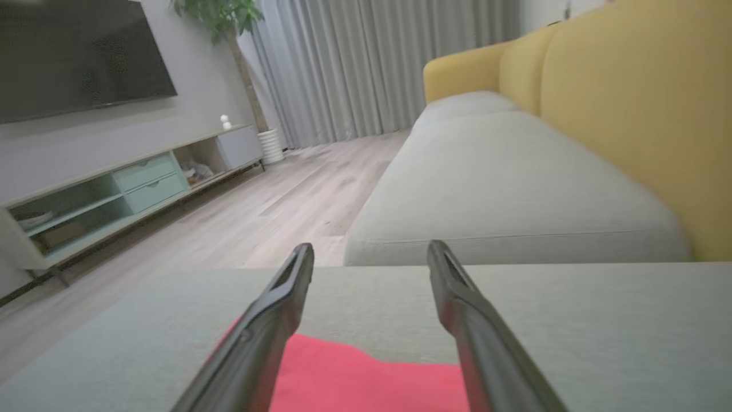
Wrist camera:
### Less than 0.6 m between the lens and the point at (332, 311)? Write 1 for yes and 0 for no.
1

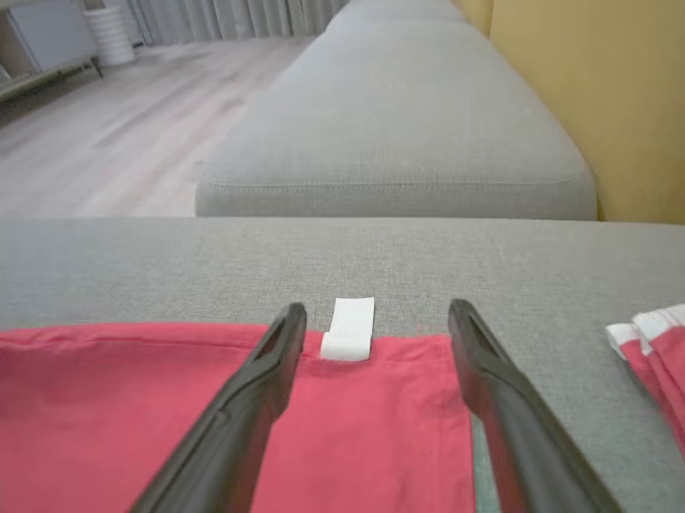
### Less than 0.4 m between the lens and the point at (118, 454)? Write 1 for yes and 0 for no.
1

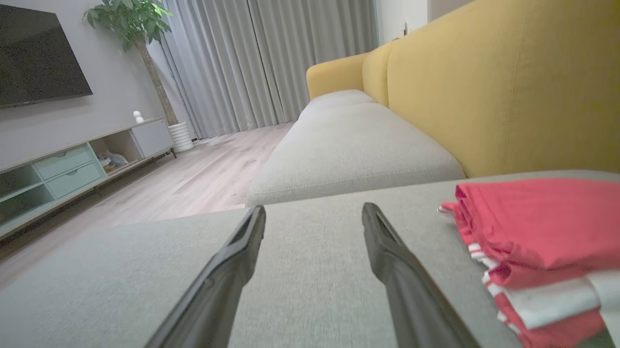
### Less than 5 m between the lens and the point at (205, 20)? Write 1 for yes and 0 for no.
1

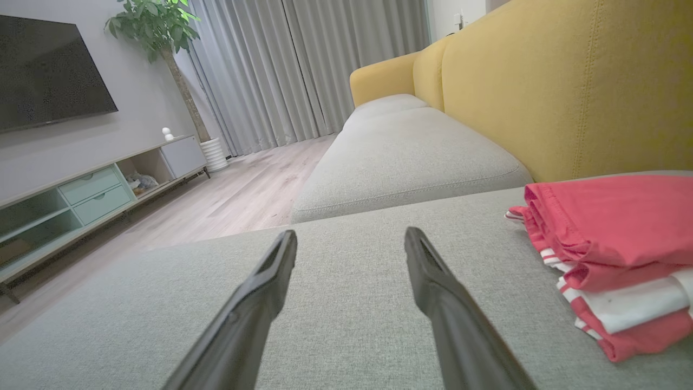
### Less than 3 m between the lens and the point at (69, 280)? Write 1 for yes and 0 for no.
1

